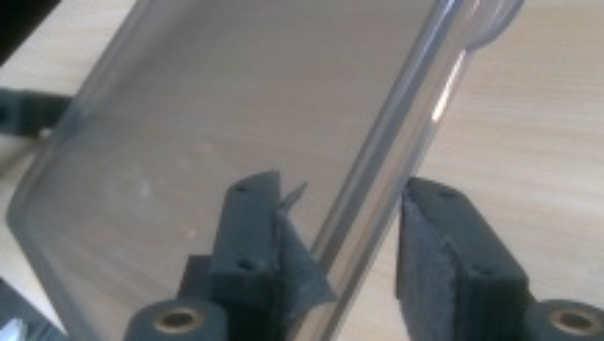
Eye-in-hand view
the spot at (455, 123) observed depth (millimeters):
211
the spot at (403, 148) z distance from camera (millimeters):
158
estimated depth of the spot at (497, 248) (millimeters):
83
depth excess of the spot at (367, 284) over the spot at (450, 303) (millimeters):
111
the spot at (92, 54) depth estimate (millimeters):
440
